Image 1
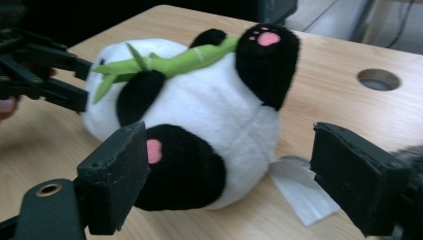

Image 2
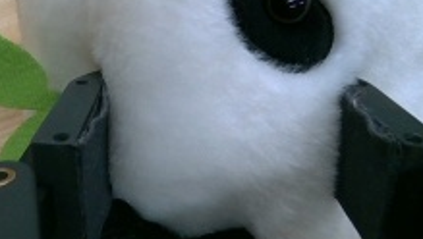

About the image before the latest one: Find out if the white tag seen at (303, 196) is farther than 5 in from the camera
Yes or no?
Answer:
Yes.
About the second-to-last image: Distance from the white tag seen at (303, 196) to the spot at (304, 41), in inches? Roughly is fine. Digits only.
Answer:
11
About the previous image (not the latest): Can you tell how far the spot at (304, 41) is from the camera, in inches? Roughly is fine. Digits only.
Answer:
15
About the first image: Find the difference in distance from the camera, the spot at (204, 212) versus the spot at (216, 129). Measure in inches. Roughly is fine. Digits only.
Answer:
2
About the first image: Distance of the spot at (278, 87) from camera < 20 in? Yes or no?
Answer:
Yes.
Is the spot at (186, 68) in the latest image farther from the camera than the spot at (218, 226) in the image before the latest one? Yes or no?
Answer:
No.
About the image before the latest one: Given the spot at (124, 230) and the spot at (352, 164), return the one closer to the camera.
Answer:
spot at (352, 164)
